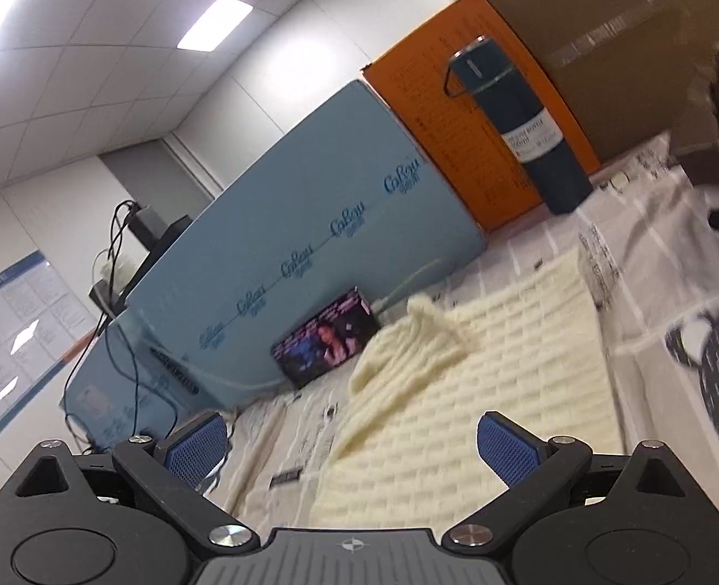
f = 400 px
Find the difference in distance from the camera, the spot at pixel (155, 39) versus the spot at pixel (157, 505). 7.3 ft behind.
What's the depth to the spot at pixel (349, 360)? The camera is 1.8 ft from the spot at pixel (349, 360).
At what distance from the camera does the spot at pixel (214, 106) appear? Somewhere near 12.6 ft.
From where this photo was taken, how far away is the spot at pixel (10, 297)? It's roughly 6.3 ft from the lens.
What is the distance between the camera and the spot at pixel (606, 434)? Around 0.6 ft.
